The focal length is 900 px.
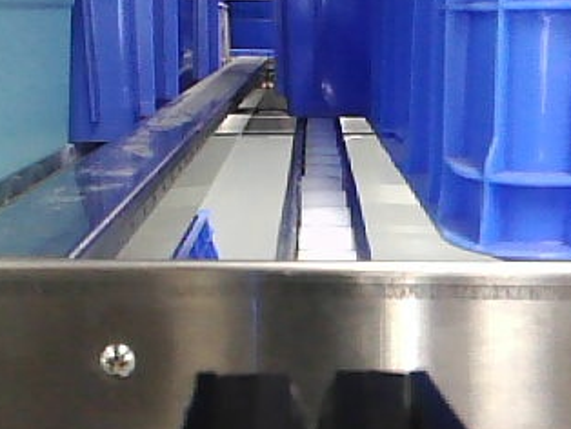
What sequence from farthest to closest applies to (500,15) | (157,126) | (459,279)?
(157,126)
(500,15)
(459,279)

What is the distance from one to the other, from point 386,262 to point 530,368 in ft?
0.153

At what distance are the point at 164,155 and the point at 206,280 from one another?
216 mm

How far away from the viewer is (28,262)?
0.767 ft

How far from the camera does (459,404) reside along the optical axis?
9.45 inches

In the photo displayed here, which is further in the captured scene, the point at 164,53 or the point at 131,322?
the point at 164,53

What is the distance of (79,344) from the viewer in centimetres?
23.7

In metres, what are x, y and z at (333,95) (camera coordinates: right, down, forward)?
(0.039, -0.096, 0.721)

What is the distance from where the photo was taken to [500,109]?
0.288 m

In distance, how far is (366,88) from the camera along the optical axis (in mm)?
713

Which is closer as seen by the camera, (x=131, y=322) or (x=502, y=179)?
(x=131, y=322)

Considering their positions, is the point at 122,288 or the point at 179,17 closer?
the point at 122,288

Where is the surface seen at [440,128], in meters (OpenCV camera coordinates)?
(0.059, -0.033, 0.340)

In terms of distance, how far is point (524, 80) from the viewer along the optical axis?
0.284 metres

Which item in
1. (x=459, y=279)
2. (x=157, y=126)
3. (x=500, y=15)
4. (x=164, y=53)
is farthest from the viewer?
(x=164, y=53)

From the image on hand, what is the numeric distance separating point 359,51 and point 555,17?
433mm

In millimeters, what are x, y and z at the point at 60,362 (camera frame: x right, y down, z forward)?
(-59, 39, 239)

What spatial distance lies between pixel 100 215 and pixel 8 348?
0.090m

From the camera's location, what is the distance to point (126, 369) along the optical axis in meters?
0.239

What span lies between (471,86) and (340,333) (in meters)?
0.116

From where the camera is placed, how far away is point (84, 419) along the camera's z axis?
0.798 feet

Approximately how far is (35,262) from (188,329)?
0.140ft

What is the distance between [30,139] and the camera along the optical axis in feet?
1.611
